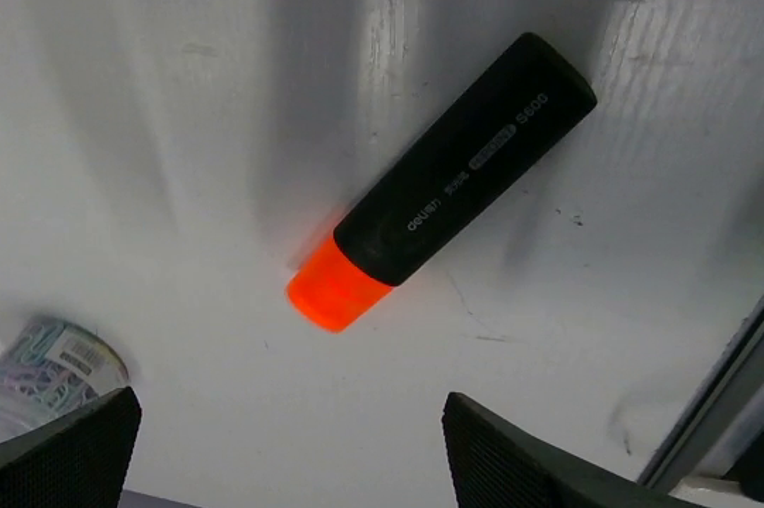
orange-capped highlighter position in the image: (439,179)
